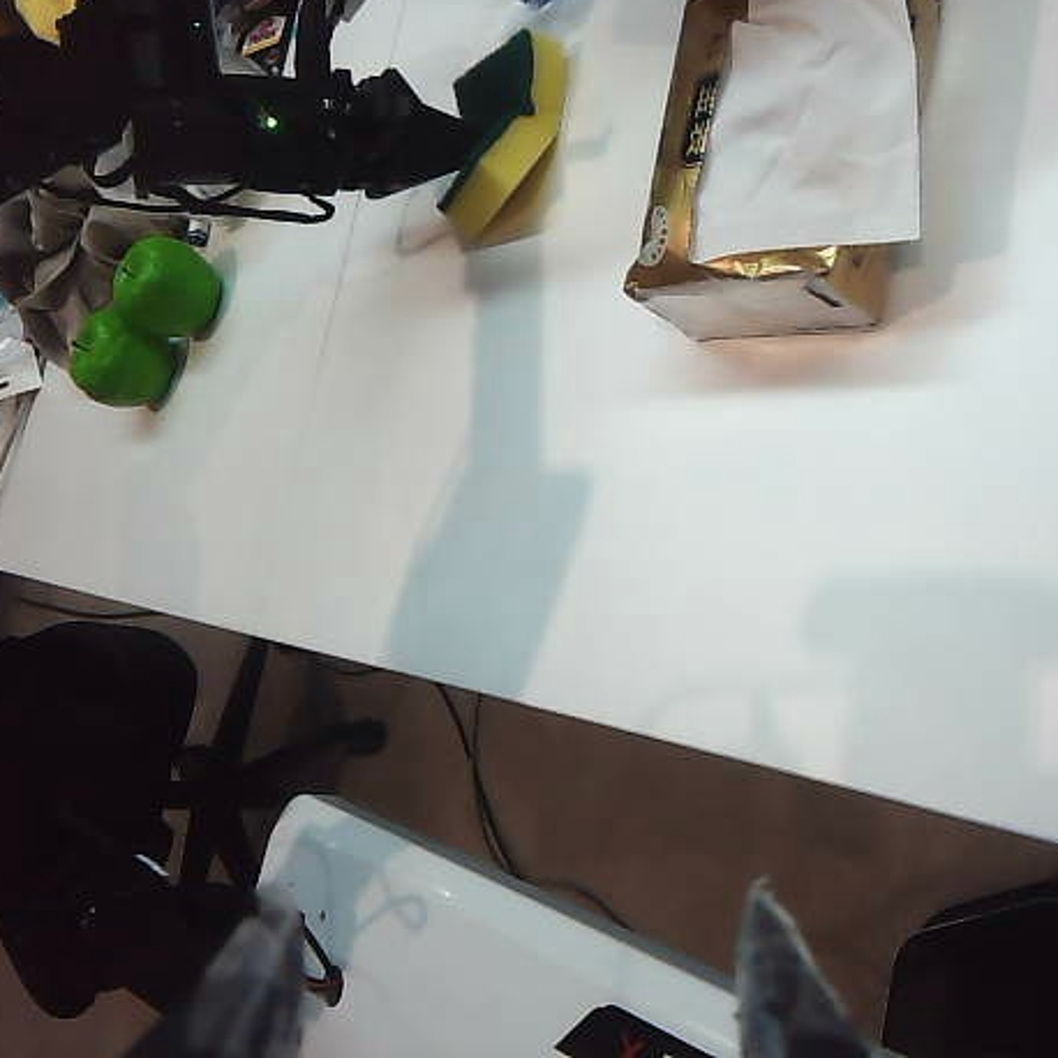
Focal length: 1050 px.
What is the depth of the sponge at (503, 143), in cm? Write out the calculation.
True span ≈ 10.5 cm
Endpoints: (493, 219), (518, 34)
Span in the image = √((518 - 493)² + (219 - 34)²) = 187 px
Distance = focal length · true span / span in the image = 1050 · 10.5 / 187 = 59.0 cm
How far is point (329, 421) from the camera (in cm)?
71.1
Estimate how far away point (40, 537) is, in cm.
107.7
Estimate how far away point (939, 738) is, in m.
0.360
